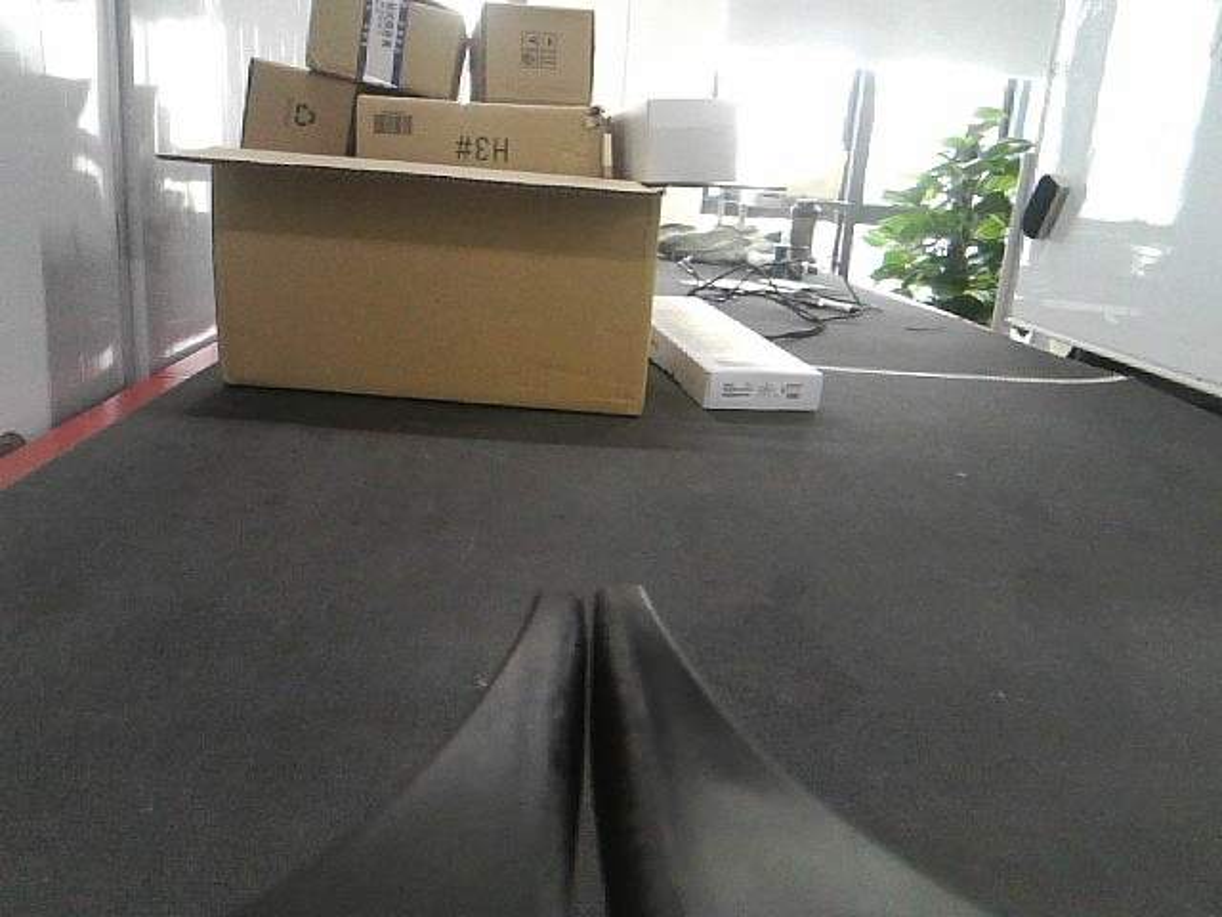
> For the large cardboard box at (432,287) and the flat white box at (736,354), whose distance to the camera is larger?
the flat white box
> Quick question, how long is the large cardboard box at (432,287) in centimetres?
44.3 centimetres
